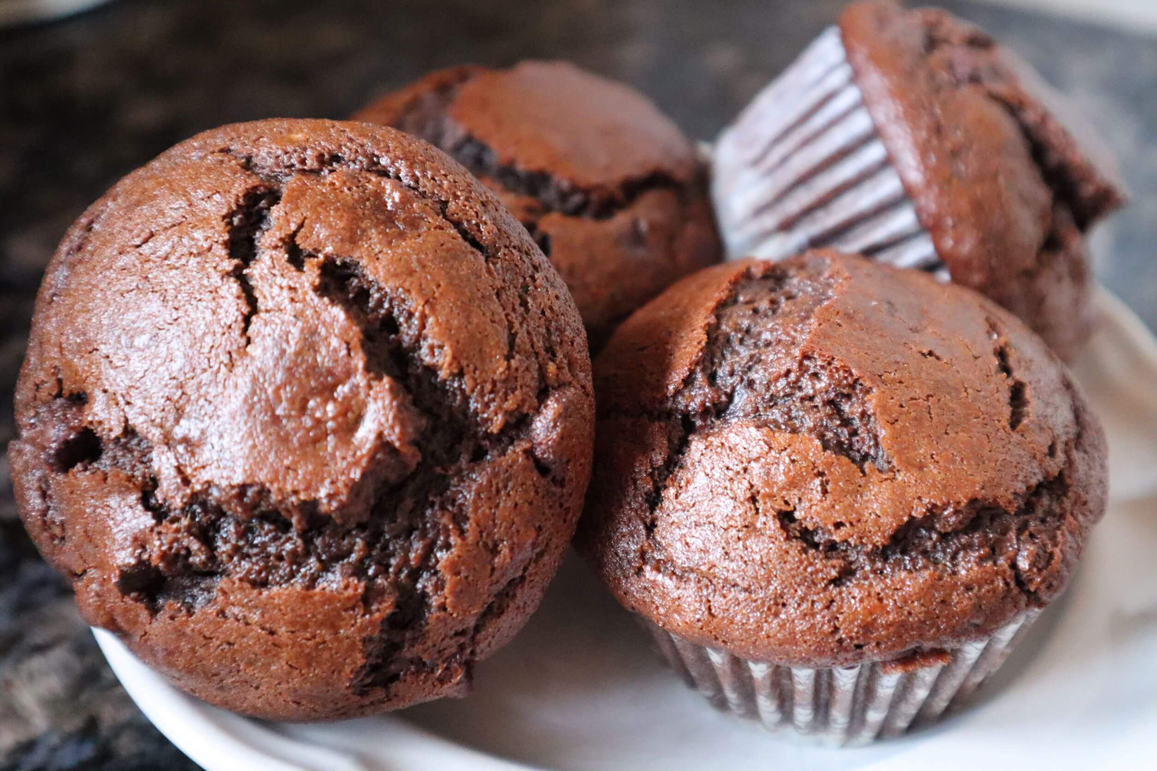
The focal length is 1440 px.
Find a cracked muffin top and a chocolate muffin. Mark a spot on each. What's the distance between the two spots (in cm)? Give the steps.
Cracked muffin top: pixel (306, 416), depth ~ 18.3 cm
Chocolate muffin: pixel (836, 487), depth ~ 19.6 cm
Gap in the image plane ~ 7.0 cm
Depth gap = 19.6 - 18.3 = 1.3 cm
Straight-line distance = sqrt(gap in the image plane**2 + depth gap**2) = sqrt(7.0**2 + 1.3**2) = 7.1 cm
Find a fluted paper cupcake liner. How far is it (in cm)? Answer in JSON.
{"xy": [843, 687], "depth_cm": 20.7}
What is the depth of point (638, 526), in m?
0.206
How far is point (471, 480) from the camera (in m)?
0.192
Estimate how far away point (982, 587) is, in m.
0.196
